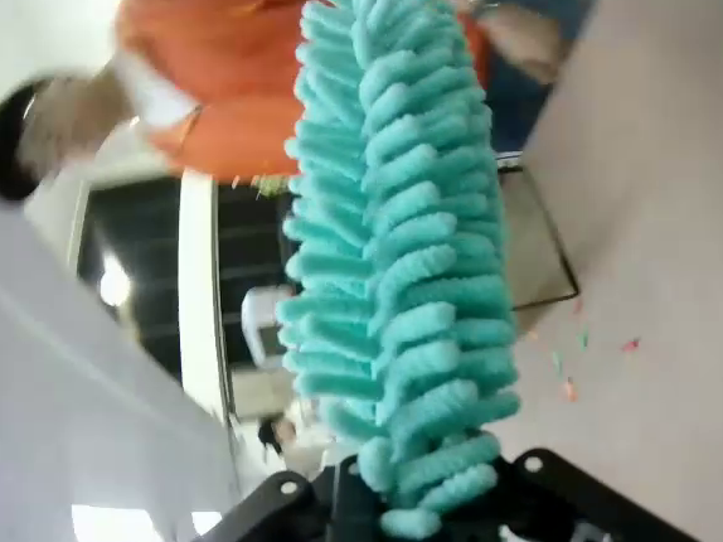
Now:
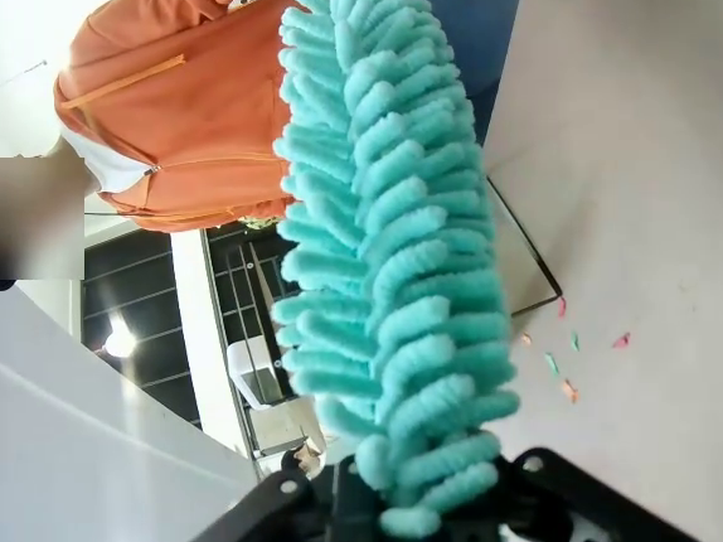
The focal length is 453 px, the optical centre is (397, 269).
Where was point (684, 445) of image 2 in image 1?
[677, 452]
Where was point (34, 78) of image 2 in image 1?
[70, 13]
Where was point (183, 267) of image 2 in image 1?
[188, 219]
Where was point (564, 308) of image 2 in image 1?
[579, 307]
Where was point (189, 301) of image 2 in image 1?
[189, 255]
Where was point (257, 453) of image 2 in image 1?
[233, 419]
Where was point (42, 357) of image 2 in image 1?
[37, 288]
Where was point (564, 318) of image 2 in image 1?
[578, 316]
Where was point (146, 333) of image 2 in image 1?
[141, 280]
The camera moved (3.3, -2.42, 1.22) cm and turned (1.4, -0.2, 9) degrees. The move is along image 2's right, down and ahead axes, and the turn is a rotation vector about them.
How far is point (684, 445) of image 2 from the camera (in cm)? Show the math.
Match in image 1: (677, 452)
Lens distortion: too large to triangulate
Depth ≈ 36.2 cm
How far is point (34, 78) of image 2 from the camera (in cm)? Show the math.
Match in image 1: (70, 13)
Lens distortion: too large to triangulate
Depth ≈ 323.6 cm
